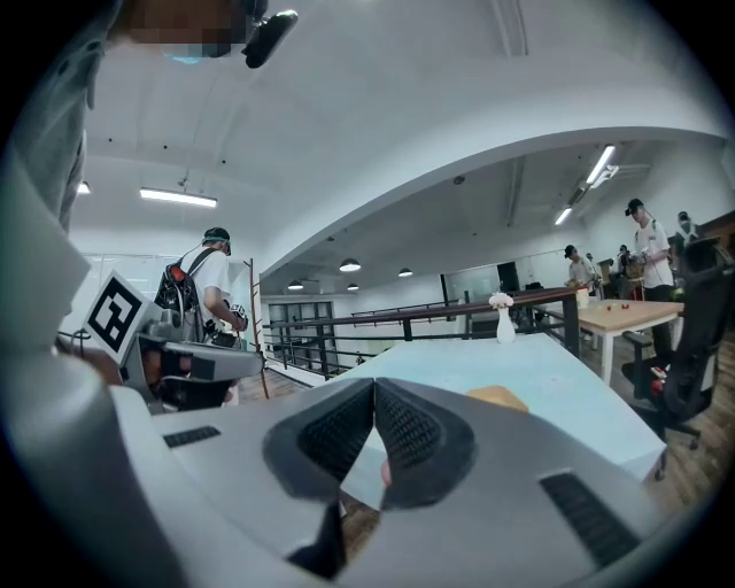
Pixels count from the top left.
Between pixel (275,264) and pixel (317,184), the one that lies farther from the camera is pixel (275,264).
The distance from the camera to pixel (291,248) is 8.6 ft.
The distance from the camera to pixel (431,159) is 4.2 ft.
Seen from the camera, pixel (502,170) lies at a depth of 8.5 ft.
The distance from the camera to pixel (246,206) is 9.7 ft.
